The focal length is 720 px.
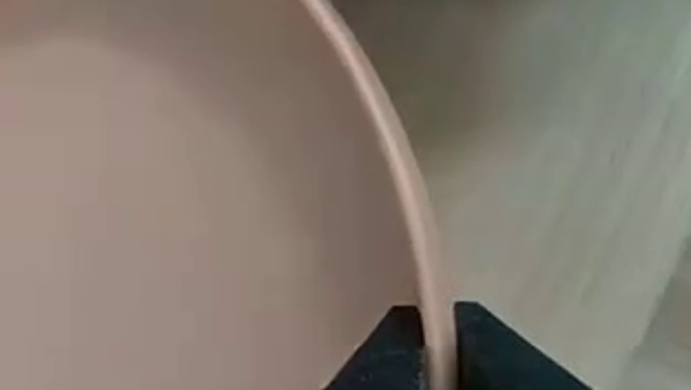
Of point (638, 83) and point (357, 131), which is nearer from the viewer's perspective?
point (357, 131)

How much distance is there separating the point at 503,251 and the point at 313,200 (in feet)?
0.323

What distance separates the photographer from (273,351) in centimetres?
12.8

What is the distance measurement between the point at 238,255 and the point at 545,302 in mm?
108

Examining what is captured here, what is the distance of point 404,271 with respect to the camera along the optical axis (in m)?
0.115

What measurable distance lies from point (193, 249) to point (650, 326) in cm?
13.1

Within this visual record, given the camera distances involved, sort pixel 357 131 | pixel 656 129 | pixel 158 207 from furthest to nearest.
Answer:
pixel 656 129 → pixel 158 207 → pixel 357 131

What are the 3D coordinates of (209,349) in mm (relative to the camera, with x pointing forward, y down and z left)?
(134, 29, 25)

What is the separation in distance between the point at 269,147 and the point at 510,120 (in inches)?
3.86

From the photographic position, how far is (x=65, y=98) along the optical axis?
15.3 centimetres

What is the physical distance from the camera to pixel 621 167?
7.72 inches

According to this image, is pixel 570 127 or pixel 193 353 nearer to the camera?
pixel 193 353

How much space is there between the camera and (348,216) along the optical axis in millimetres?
122

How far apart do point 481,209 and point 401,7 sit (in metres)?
0.065

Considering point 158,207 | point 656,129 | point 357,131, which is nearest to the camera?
point 357,131

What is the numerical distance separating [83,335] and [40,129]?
0.045 m

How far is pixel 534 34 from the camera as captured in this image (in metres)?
0.203

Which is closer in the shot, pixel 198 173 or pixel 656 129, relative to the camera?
pixel 198 173

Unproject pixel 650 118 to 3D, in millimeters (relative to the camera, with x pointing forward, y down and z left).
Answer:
(193, -21, -83)

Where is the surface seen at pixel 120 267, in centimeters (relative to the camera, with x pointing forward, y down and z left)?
(14.5, 1.4, 4.5)

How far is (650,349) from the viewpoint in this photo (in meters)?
0.197

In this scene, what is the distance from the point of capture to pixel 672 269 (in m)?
0.194

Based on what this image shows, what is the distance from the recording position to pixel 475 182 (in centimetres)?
21.0
